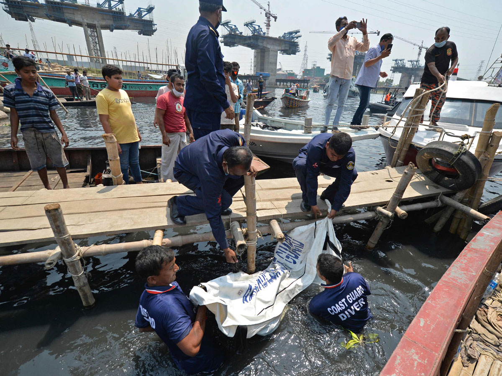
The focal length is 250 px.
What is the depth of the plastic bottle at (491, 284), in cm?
283.4
